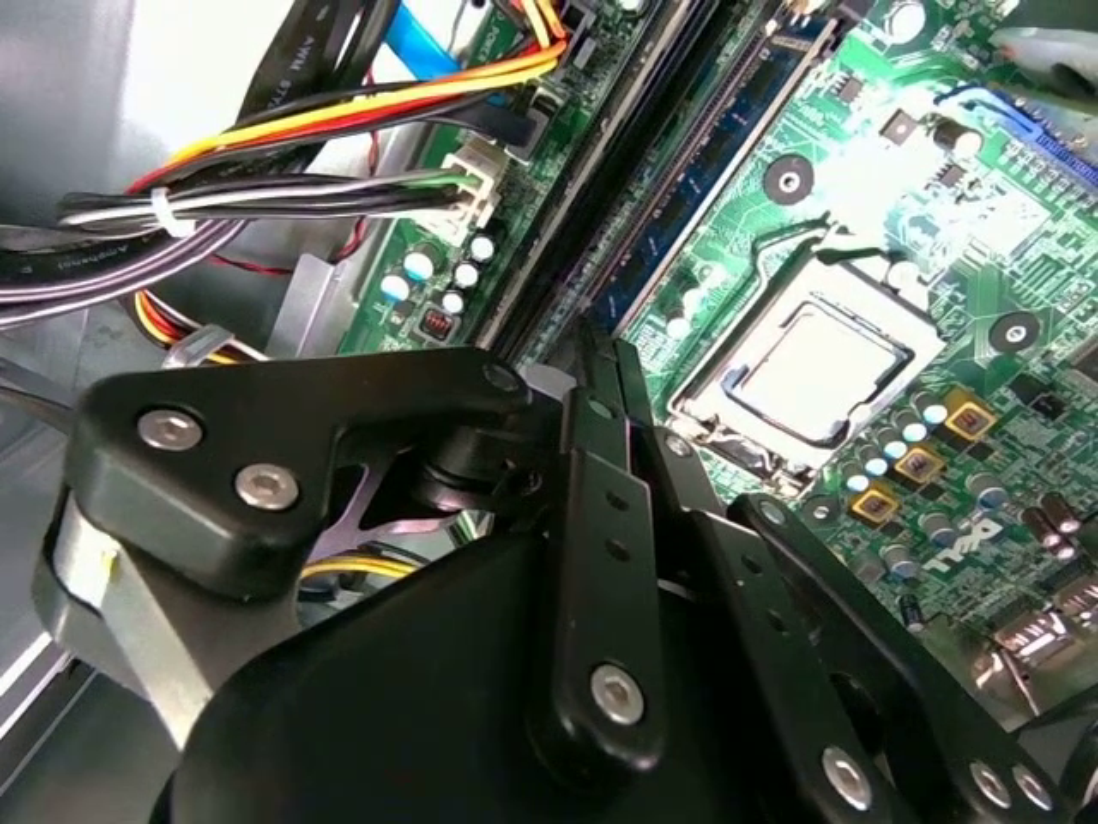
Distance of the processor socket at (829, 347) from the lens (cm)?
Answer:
It's 18.1 cm away.
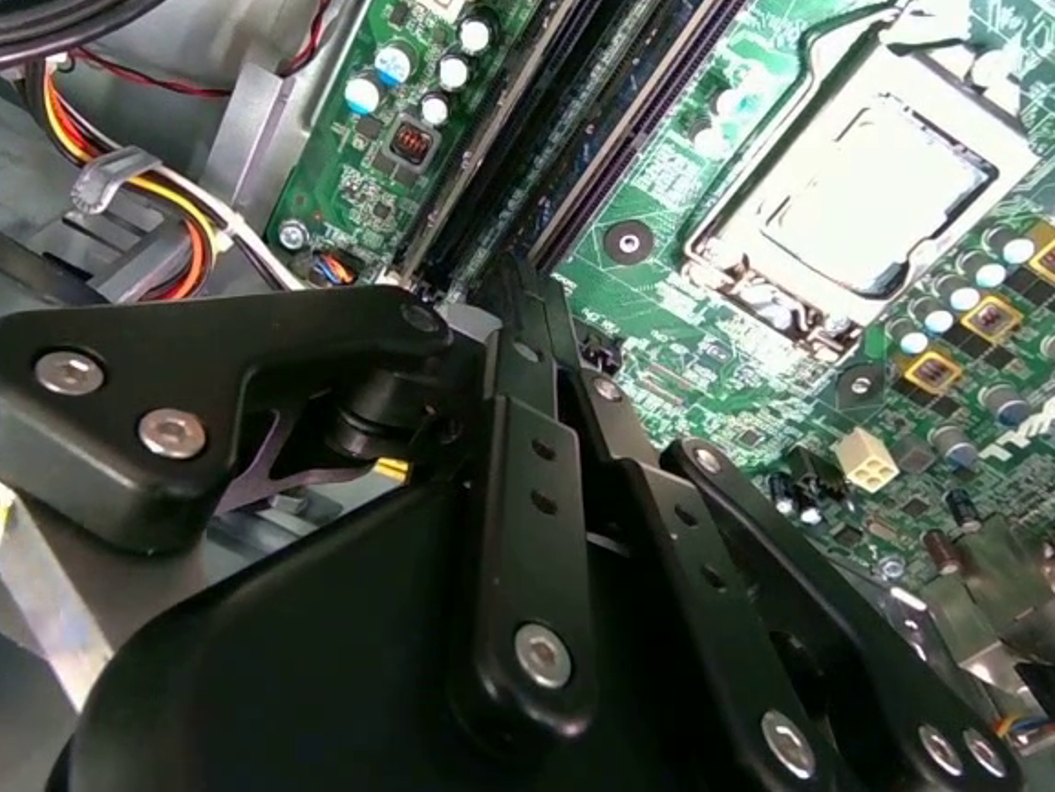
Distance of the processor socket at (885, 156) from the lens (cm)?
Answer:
It's 15.7 cm away.
